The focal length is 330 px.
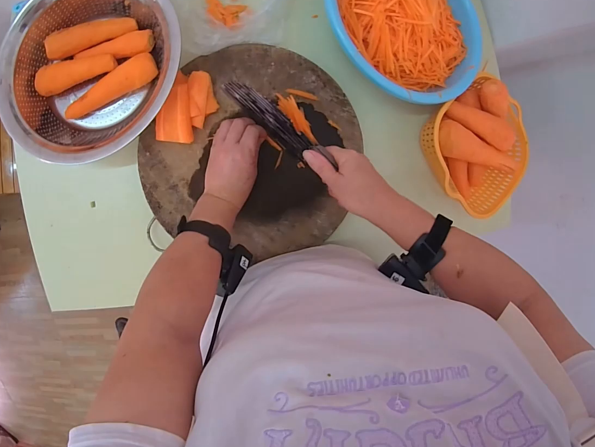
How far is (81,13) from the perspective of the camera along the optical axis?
14.78 inches

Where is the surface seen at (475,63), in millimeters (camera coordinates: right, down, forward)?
(317, -262, 467)

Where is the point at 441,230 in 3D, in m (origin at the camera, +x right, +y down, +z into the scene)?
(0.167, 0.010, 0.361)

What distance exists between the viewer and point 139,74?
41.2cm

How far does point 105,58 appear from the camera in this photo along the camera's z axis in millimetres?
389

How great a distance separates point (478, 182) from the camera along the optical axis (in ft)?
1.960

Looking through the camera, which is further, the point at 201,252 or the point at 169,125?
the point at 169,125

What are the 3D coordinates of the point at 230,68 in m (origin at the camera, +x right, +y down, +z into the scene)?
(-0.094, -0.227, 0.442)

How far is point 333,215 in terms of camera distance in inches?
20.82

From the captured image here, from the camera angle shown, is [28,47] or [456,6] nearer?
[28,47]

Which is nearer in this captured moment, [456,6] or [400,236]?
[400,236]

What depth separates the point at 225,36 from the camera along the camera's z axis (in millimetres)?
417

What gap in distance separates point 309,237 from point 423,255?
0.662ft

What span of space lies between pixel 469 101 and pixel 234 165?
0.436 m

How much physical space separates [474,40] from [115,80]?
604 millimetres

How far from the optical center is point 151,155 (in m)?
0.446

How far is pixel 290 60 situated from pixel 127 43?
253 mm

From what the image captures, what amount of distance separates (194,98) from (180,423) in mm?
398

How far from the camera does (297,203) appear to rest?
512 mm

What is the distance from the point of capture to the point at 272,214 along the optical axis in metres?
0.508

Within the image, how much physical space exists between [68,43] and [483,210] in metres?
0.763
